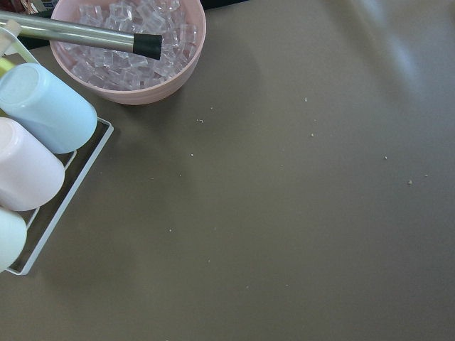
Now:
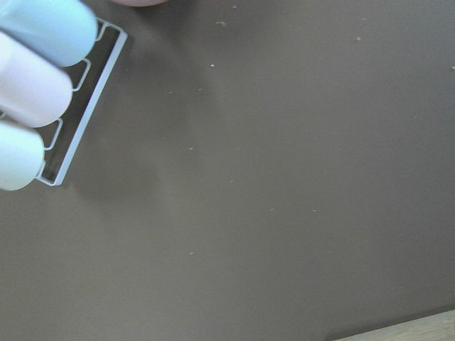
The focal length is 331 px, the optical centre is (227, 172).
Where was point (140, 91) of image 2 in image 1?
[123, 178]
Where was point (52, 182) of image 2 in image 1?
[18, 271]
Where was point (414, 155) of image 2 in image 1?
[370, 231]
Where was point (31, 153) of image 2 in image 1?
[14, 237]
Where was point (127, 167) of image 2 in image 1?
[106, 252]
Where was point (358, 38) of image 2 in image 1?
[313, 136]
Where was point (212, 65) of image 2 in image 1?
[191, 154]
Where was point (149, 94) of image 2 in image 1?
[132, 180]
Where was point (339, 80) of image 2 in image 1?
[302, 169]
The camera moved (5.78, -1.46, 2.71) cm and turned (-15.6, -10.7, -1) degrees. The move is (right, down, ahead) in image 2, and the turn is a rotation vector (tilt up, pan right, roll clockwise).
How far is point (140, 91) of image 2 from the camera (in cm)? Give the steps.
Match in image 1: (123, 178)
Lens distortion: small
Without the rotation = (123, 178) rotated by (15.6, 10.7, 1) degrees = (187, 86)
Disparity in x = 187 − 140 = 47 px
Pixels from centre = 187 − 227 = -40 px
Depth = (focal length × move right − pixels from centre × move ahead) / disparity = (331 × 5.78 − (-40) × 2.71) / 47 = (1913.18 − (-108.4)) / 47 = 2021.58 / 47 = 43.0 cm
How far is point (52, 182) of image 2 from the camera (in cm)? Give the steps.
Match in image 1: (18, 271)
Lens distortion: small
Without the rotation = (18, 271) rotated by (15.6, 10.7, 1) degrees = (102, 171)
Disparity in x = 102 − 52 = 50 px
Pixels from centre = 102 − 227 = -125 px
Depth = (focal length × move right − pixels from centre × move ahead) / disparity = (331 × 5.78 − (-125) × 2.71) / 50 = (1913.18 − (-338.75)) / 50 = 2251.93 / 50 = 45.0 cm
